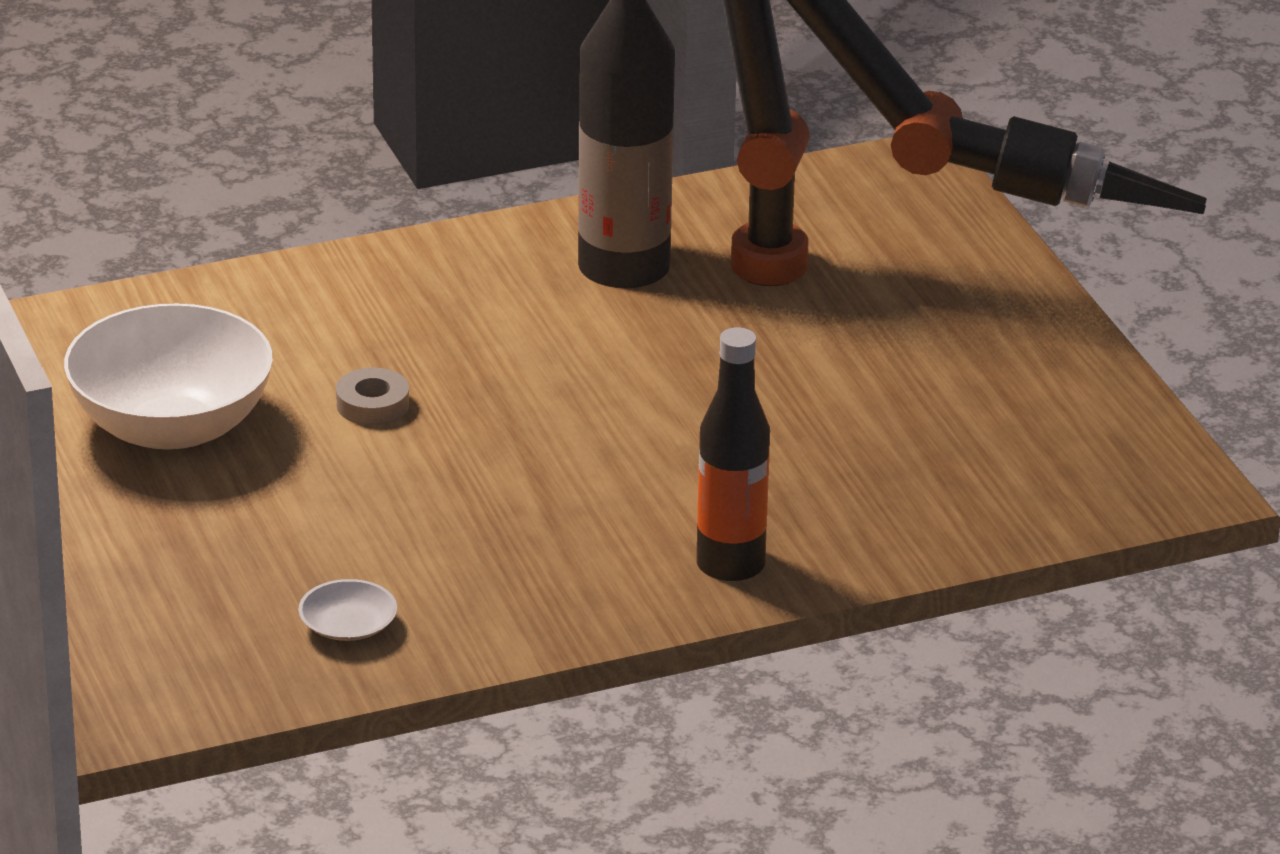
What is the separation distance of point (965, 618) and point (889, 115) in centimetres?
137.3

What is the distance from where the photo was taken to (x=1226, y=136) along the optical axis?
21.439ft

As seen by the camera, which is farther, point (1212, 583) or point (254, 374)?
point (1212, 583)

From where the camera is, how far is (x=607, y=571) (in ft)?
13.351

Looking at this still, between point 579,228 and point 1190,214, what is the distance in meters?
2.071

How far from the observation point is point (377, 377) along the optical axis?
4.282 m

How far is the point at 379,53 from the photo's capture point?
642.5cm

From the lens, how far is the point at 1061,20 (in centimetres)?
680.2

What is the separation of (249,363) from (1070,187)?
0.765 meters

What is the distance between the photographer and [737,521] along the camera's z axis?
4.025 metres

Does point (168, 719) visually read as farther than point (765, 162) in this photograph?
No

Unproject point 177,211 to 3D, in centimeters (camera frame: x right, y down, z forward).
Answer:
(-62.1, -28.9, 632.6)

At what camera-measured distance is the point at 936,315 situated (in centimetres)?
441.9

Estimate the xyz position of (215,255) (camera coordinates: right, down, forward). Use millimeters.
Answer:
(-562, -227, 6235)

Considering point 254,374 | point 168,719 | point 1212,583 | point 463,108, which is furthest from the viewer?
point 463,108

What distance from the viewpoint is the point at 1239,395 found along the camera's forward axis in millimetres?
5994

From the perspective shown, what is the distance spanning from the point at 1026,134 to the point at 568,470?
52.9 cm
